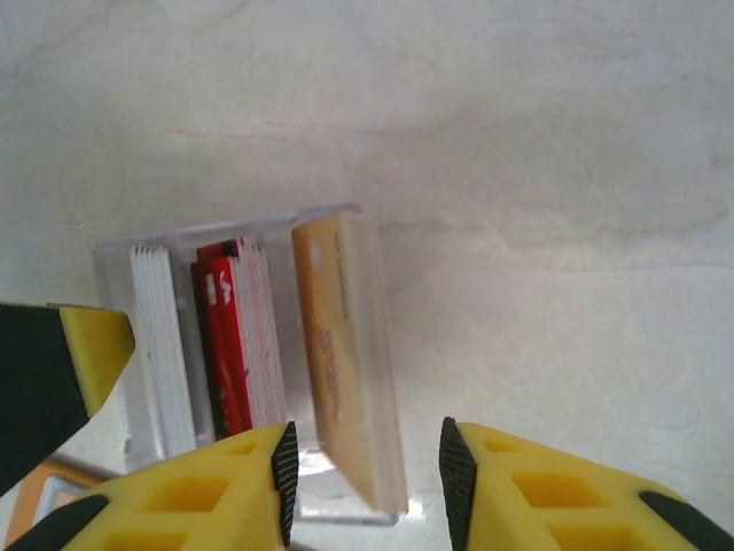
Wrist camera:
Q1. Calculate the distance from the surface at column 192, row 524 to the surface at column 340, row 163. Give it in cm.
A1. 16.3 centimeters

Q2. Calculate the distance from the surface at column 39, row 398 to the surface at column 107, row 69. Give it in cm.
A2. 15.2 centimeters

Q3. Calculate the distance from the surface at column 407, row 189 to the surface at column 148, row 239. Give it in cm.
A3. 12.0 centimeters

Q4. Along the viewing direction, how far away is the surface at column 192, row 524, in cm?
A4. 5.8 centimeters

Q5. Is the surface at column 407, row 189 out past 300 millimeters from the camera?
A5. no

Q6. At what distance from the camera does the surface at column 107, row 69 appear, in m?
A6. 0.202 meters

